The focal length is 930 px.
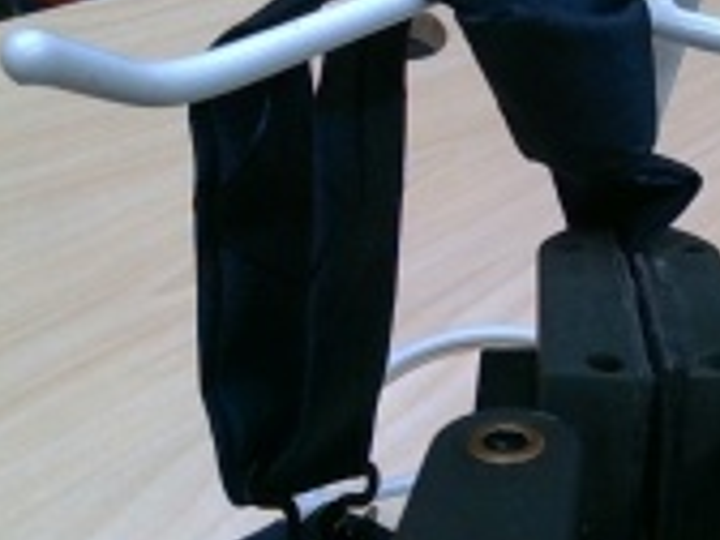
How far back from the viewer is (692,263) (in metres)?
0.107

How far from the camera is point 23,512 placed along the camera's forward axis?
0.281 meters

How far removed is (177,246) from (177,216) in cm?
1.5

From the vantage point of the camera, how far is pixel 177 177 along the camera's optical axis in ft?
1.240

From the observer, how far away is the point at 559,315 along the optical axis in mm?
94

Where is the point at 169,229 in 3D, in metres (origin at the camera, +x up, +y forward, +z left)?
(0.014, 0.359, 0.066)

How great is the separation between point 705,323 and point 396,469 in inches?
8.22

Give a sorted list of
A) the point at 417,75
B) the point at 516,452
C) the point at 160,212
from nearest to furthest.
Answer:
the point at 516,452 < the point at 160,212 < the point at 417,75

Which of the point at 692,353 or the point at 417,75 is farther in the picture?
the point at 417,75

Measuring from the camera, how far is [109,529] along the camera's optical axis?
27.7cm

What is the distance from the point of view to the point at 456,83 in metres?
0.429

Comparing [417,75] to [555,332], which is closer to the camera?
[555,332]

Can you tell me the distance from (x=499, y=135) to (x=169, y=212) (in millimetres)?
140

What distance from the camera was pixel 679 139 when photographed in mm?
411

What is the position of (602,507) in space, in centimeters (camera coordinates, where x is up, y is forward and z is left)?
(-2.2, 8.3, -2.2)

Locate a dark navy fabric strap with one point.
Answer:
(302, 250)

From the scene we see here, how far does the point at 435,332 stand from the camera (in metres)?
0.328
